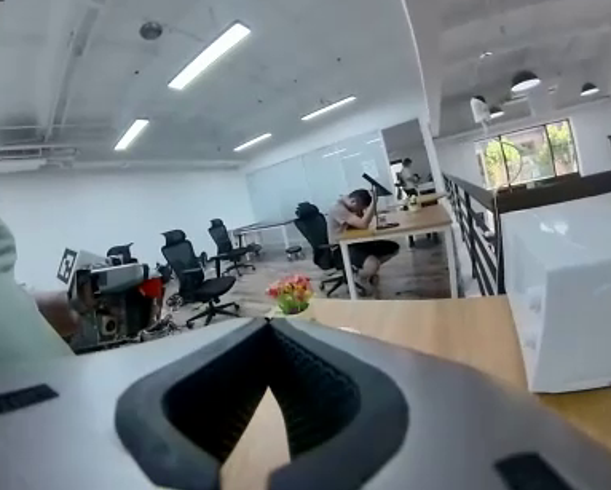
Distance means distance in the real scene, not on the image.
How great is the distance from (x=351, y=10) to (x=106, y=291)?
159.00 inches

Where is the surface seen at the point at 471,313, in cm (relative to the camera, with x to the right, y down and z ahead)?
(48.9, 21.3, 65.8)

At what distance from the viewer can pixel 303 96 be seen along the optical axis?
5134mm

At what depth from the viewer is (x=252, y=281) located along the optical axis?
3.970 metres

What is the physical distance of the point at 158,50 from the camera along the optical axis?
2.181 metres

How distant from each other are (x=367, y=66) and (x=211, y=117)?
3.666m

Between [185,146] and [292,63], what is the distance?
3.138 m

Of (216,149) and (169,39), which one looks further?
(216,149)

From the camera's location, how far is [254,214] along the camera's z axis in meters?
6.544

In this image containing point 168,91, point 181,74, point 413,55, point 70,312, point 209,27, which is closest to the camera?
point 70,312

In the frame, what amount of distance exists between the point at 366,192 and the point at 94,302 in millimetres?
2361

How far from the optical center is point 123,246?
1906 millimetres

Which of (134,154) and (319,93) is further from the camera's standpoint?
(319,93)

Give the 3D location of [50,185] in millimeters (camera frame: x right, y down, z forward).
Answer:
(-4661, -896, 2910)

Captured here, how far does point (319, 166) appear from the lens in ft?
18.484

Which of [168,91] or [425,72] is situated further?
[168,91]

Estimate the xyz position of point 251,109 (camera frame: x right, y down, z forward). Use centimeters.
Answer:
(-123.3, -317.4, 498.2)

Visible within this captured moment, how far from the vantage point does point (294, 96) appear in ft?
16.309

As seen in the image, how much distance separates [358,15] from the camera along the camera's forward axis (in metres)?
2.533

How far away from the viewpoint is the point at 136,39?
5.995ft

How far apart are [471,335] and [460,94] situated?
25.880 ft

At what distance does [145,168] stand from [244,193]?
112.88 inches

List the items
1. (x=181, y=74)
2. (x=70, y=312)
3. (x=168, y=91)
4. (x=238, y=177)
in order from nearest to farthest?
(x=70, y=312), (x=181, y=74), (x=168, y=91), (x=238, y=177)
